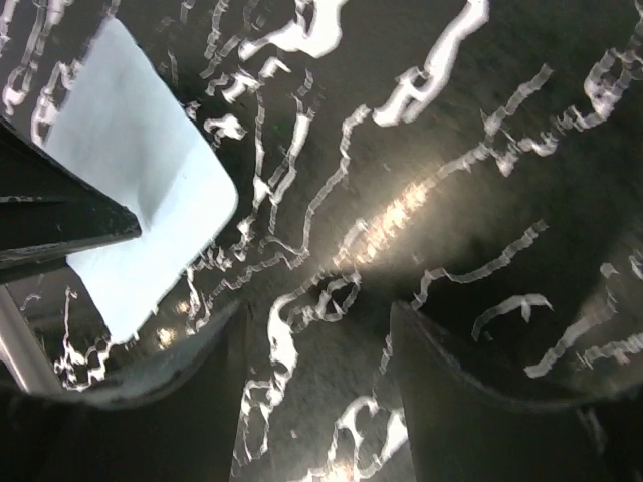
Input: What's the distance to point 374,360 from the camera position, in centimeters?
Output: 16.0 centimeters
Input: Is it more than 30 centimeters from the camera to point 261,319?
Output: nope
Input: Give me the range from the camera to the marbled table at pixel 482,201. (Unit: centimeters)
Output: 13.4 centimeters
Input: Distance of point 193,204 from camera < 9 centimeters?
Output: nope
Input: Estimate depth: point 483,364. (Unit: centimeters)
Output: 8.0 centimeters
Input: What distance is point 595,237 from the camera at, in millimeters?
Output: 120 millimeters
